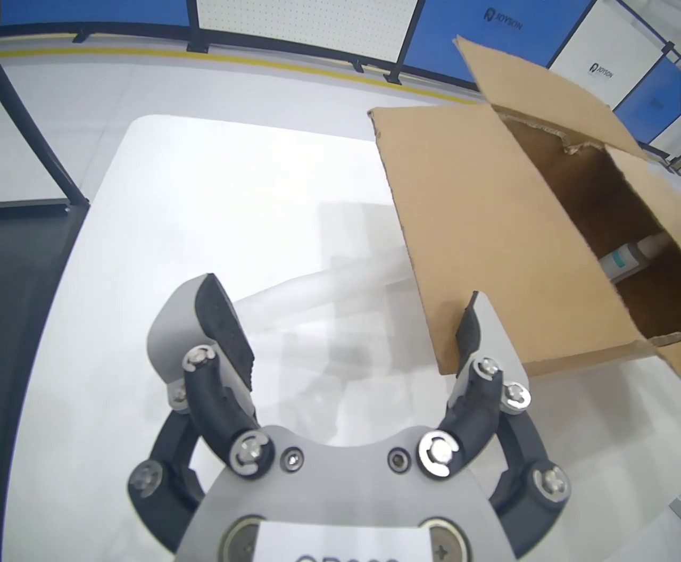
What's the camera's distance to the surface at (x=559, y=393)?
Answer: about 10.9 in
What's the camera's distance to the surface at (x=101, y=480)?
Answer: about 6.4 in
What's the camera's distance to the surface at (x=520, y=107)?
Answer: about 9.7 in
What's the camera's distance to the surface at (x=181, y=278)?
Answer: about 9.8 in
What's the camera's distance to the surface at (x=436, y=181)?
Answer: about 7.0 in
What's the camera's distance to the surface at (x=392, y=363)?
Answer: about 10.0 in
